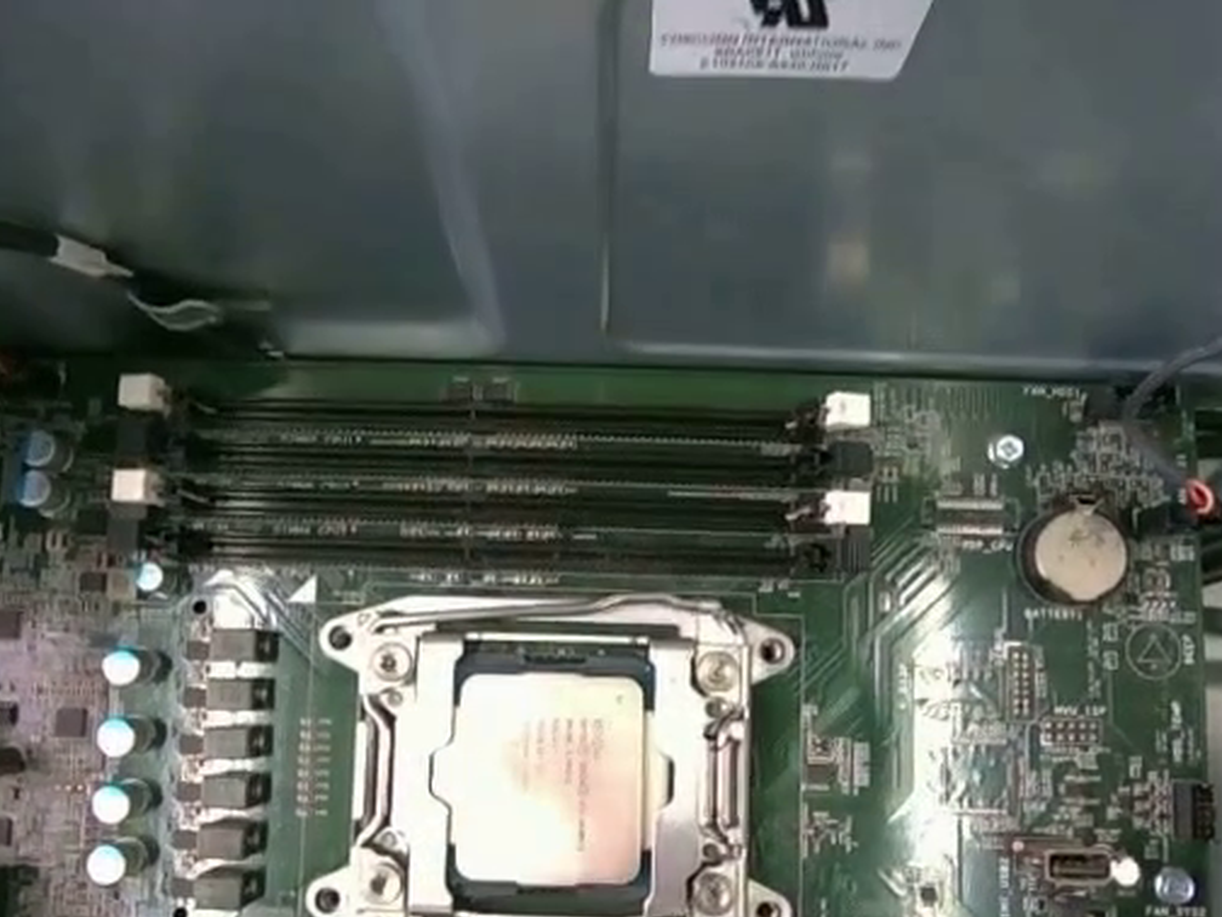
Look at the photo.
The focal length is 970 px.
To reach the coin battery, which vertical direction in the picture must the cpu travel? Up.
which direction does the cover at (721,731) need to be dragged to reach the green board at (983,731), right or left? Right.
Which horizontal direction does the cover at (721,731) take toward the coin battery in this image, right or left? Right.
